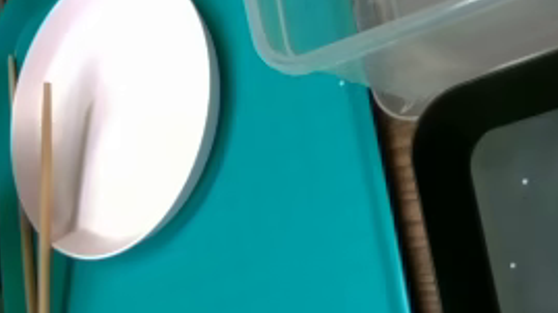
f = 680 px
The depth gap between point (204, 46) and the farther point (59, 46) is 3.3 in.
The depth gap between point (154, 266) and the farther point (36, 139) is 2.5 in.
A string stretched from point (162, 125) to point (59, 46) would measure 4.6 in.
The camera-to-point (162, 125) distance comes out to 16.1 in.
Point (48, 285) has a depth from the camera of 16.9 in.
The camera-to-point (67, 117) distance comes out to 18.1 in.
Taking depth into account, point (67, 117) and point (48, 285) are 4.5 in apart.
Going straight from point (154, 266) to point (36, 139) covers 5.4 in.
